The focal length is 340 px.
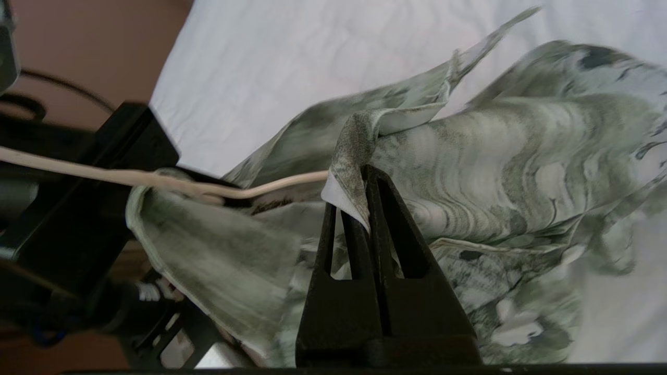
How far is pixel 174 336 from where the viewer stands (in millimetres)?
536

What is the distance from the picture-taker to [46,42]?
3.360 ft

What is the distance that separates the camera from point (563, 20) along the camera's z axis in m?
0.338

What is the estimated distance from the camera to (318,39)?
51.6 cm

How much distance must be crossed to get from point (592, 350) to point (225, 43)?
694 mm

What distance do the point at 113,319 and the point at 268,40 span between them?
1.665ft

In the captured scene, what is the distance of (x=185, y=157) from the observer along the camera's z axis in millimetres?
669

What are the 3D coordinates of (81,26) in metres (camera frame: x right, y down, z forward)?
(-0.803, -0.514, 1.054)

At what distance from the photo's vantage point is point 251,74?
585 millimetres

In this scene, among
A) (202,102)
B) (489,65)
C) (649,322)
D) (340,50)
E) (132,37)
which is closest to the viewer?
(649,322)

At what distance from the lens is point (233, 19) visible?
2.079 ft

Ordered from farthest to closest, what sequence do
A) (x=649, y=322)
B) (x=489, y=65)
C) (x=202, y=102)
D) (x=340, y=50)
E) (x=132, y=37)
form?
(x=132, y=37)
(x=202, y=102)
(x=340, y=50)
(x=489, y=65)
(x=649, y=322)

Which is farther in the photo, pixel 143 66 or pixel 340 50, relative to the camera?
pixel 143 66

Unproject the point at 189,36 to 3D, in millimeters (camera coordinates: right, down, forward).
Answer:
(-312, -328, 720)

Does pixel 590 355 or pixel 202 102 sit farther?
pixel 202 102

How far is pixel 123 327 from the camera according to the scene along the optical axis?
1.687 feet

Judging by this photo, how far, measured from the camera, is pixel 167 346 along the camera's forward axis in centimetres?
53.5

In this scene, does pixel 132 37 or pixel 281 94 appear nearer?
pixel 281 94

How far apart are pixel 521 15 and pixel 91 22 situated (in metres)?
1.254

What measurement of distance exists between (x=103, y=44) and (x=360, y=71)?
3.554 ft

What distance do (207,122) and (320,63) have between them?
0.886 feet

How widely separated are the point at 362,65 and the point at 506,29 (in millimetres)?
179

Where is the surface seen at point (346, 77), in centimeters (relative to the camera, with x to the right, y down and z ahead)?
(1.7, -15.6, 47.3)
